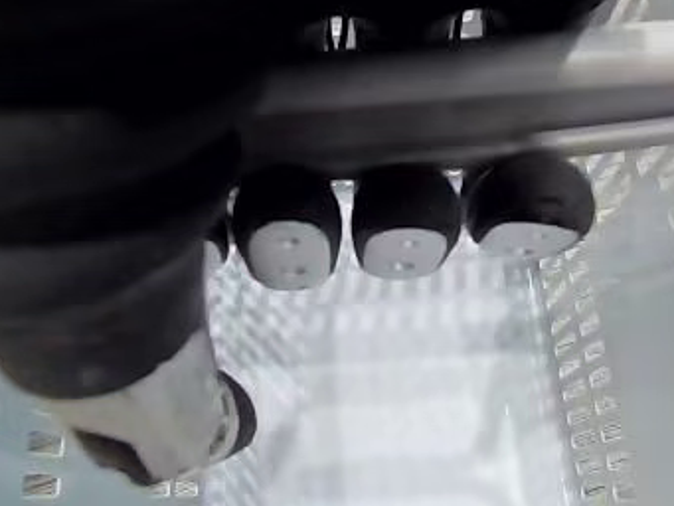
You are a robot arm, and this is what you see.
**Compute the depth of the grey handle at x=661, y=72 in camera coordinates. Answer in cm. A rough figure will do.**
Approx. 7 centimetres.

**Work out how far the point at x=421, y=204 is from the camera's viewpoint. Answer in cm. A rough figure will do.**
Approx. 8 centimetres.

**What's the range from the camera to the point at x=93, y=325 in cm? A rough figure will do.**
Approx. 6 centimetres.

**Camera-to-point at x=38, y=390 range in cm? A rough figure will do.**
Approx. 7 centimetres.

